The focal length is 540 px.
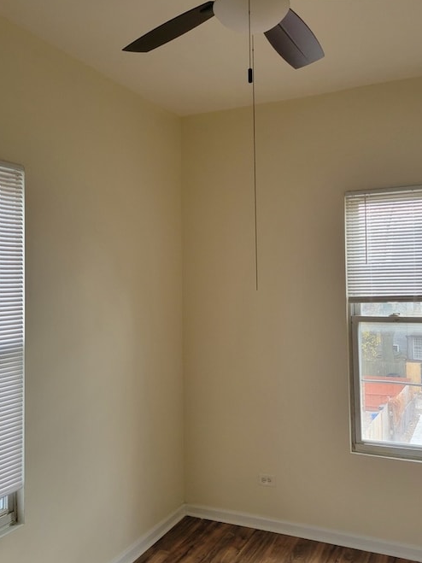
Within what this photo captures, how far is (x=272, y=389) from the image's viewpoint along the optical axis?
368 centimetres

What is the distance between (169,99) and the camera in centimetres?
358

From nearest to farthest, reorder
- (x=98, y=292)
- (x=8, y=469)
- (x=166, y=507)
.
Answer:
1. (x=8, y=469)
2. (x=98, y=292)
3. (x=166, y=507)

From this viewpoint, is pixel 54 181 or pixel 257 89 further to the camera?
pixel 257 89

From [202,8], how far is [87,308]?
172 centimetres

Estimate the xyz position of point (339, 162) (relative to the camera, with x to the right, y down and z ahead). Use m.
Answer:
(0.83, -0.77, 3.48)

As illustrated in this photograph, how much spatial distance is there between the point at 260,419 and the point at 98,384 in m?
1.24

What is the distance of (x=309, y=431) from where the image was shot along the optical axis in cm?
355

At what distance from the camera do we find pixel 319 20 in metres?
2.52

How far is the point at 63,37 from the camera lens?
2.63 m

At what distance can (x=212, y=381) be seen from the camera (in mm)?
3867

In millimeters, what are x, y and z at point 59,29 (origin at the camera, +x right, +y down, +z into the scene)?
(-731, -1214, 2548)

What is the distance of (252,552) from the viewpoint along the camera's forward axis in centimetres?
336

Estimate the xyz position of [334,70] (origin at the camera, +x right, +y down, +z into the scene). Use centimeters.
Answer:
(72, -123, 314)

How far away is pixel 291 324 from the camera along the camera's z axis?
3615mm

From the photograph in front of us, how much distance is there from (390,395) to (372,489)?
591 mm

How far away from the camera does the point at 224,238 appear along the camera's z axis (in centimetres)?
383

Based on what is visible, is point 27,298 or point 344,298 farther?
point 344,298

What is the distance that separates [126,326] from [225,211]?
1.13 m

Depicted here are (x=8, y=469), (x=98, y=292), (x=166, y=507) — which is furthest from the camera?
(x=166, y=507)

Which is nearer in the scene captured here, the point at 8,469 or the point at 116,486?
the point at 8,469

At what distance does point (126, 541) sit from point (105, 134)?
7.97 ft

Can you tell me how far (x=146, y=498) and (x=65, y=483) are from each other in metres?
0.87
